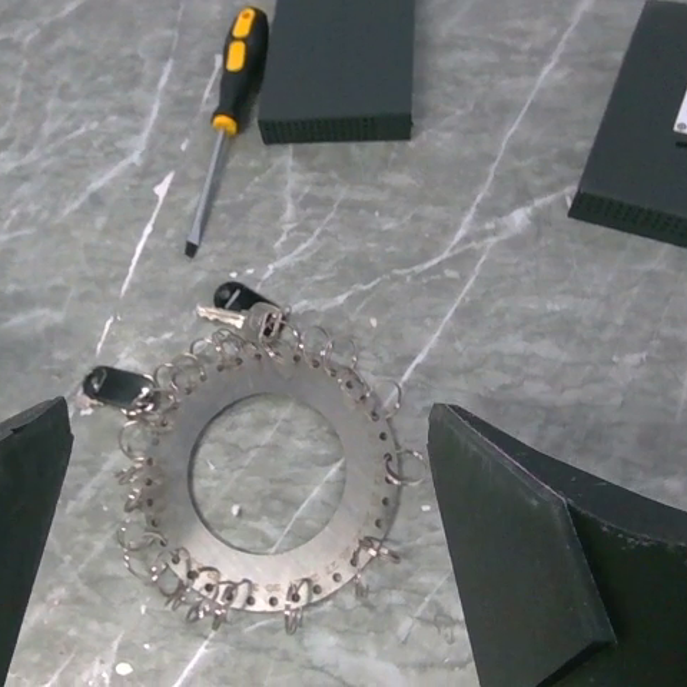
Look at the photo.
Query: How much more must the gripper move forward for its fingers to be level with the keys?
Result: 165 mm
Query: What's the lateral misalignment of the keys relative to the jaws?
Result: 2 mm to the right
